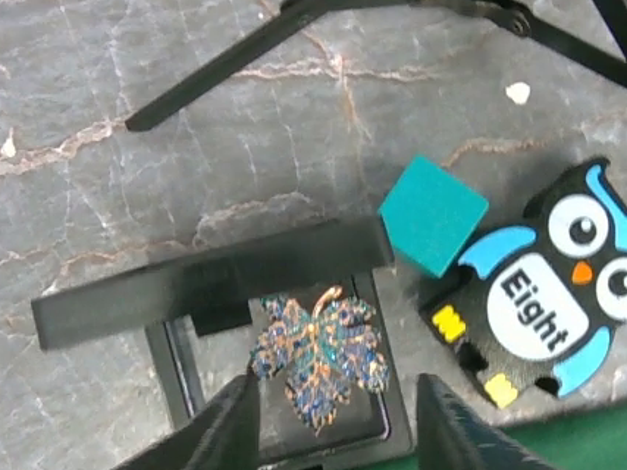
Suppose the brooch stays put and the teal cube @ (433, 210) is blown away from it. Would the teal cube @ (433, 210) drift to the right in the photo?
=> Yes
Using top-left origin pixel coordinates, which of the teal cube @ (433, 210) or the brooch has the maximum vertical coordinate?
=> The brooch
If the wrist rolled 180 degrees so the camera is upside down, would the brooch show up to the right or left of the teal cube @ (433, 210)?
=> Right
